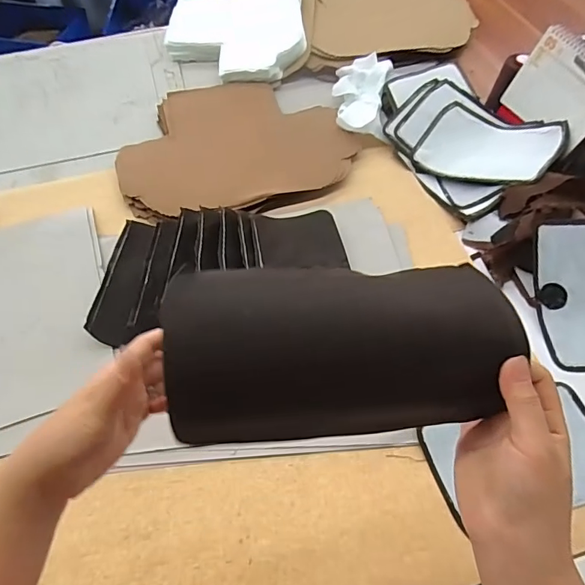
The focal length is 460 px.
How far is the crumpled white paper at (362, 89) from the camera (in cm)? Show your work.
Opposite edges: (373, 52), (356, 132)
Real size ≈ 16.1 cm
Size in pixels = √((373 - 356)² + (132 - 52)²) = 82 px
Distance = focal length · real size / size in pixels = 460 · 16.1 / 82 = 90.3 cm
